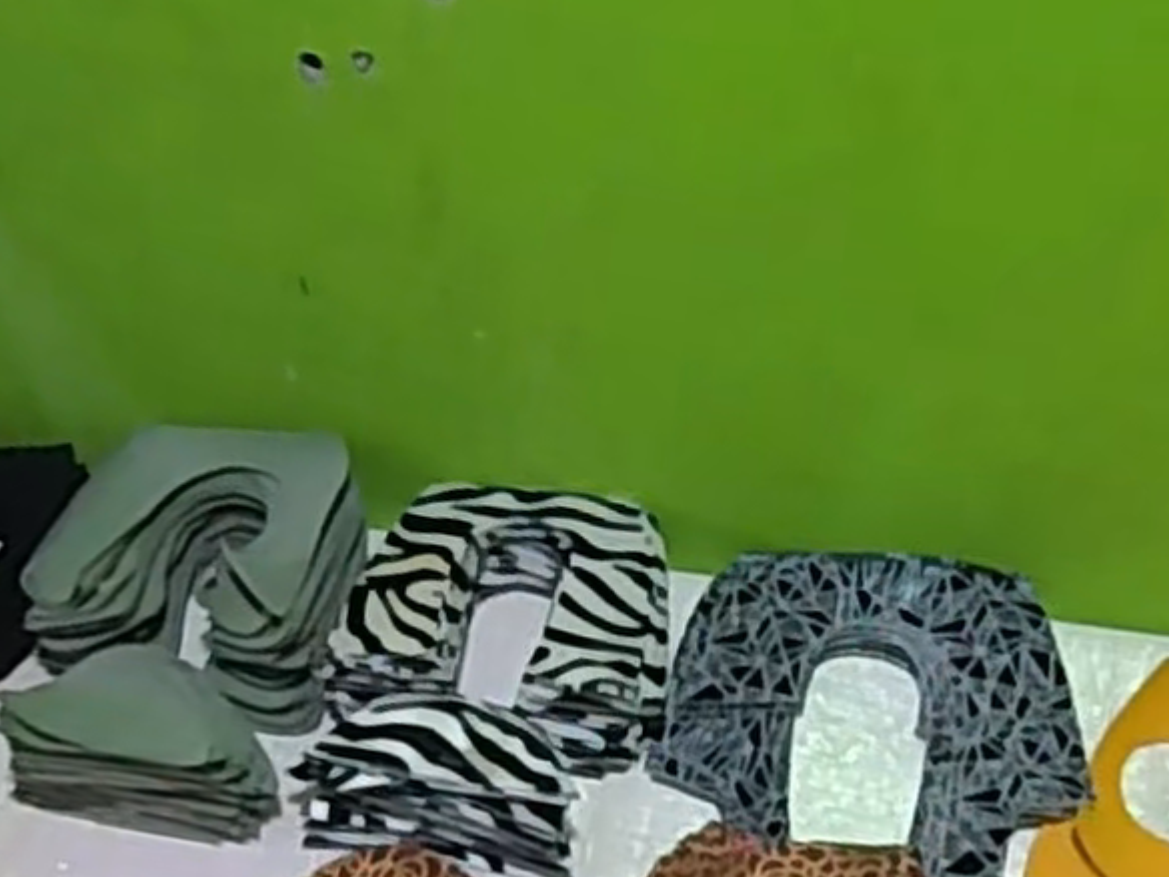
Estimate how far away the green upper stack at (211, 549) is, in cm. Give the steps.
Opposite edges: (24, 572), (358, 572)
Real span ≈ 17.5 cm
Span in the image = 358 - 24 = 334 px
Focal length ≈ 1460 px
Distance = focal length · real span / span in the image = 1460 · 17.5 / 334 = 76.5 cm
